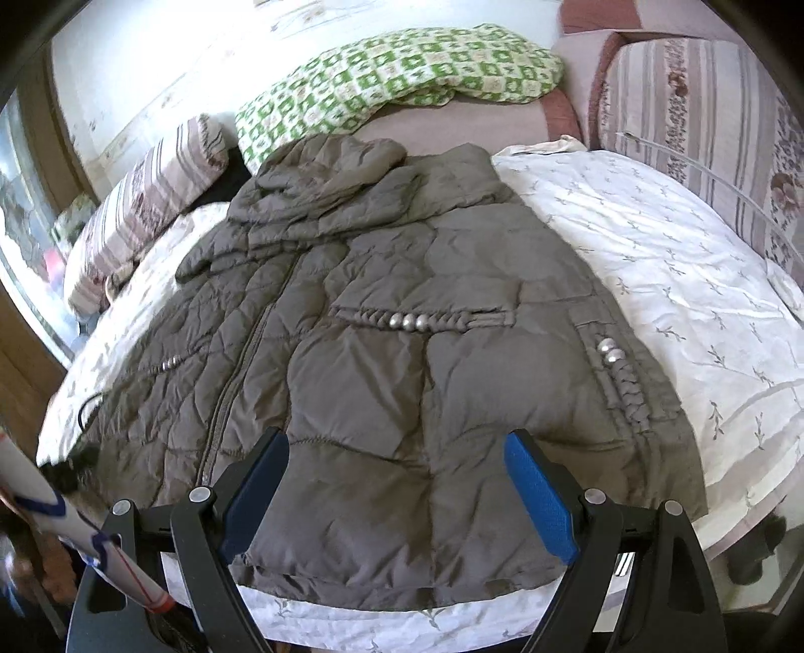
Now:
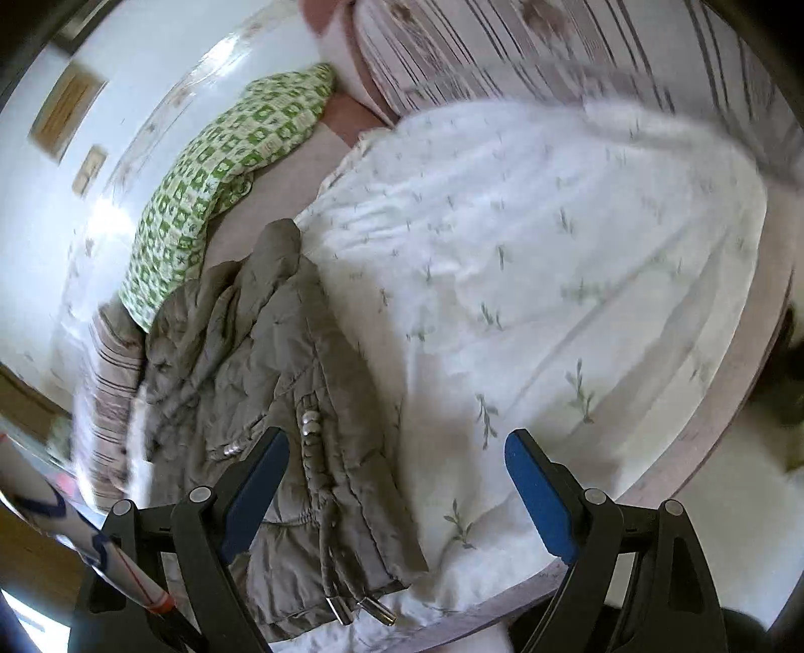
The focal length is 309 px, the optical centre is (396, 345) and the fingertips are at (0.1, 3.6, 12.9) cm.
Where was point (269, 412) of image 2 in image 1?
[518, 311]
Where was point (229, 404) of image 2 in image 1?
[398, 271]
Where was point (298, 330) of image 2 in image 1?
[564, 256]
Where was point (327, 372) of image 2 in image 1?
[615, 316]
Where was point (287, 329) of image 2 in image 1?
[543, 246]
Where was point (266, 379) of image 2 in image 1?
[493, 275]
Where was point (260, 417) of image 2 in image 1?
[496, 309]
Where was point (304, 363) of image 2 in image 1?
[581, 290]
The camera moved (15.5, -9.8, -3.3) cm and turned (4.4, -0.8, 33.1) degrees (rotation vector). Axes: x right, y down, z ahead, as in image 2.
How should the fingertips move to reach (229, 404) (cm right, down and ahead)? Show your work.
In image 1: (398, 271)
Lens distortion: too large to triangulate
Estimated depth ~ 29.0 cm
Right of the camera ~ -17.8 cm
Down from the camera ~ 6.3 cm
From the fingertips = (right, down, depth) - fingertips = (-17.8, 6.3, 29.0) - (0.1, 3.6, 12.9) = (-17.9, 2.7, 16.1) cm
If I closed now, would that point be between the fingertips? no
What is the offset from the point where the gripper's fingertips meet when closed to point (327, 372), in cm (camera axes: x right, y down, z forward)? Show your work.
In image 1: (615, 316)
Lens distortion: too large to triangulate
Estimated depth ~ 19.4 cm
Right of the camera = (x - centre x) * depth / focal length = (327 - 396) * 19.4 / 309 = -4.3 cm
Down from the camera = (y - centre y) * depth / focal length = (372 - 345) * 19.4 / 309 = 1.7 cm
From the fingertips = (right, down, depth) - fingertips = (-4.3, 1.7, 19.4) - (0.1, 3.6, 12.9) = (-4.4, -1.9, 6.5) cm
If I closed now, would that point be between the fingertips? no
